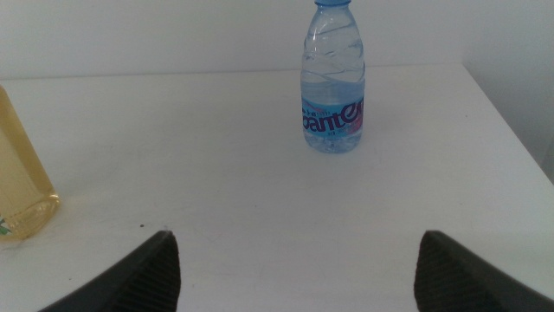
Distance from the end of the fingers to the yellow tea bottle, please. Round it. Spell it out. Thirty-two centimetres
